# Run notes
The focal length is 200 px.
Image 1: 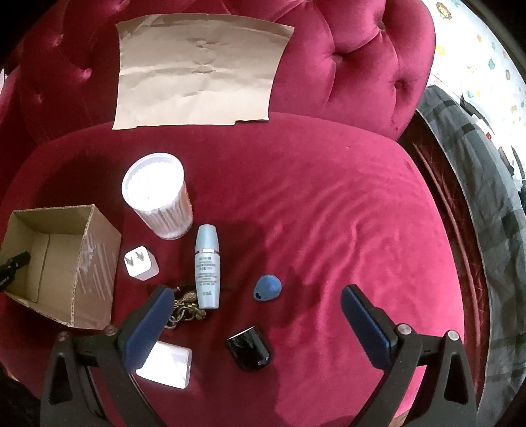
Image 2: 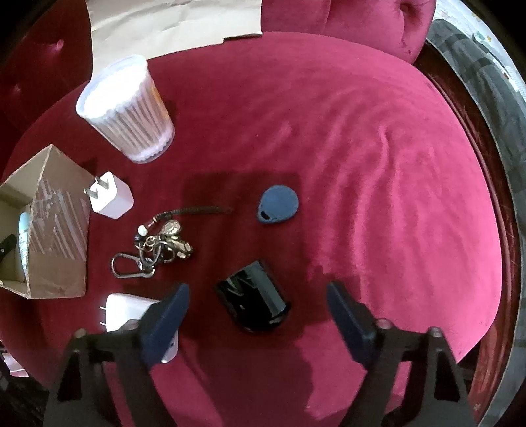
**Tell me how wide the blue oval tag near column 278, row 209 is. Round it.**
3 centimetres

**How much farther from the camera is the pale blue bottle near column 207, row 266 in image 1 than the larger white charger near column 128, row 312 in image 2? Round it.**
8 centimetres

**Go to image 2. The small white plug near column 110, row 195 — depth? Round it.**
12 centimetres

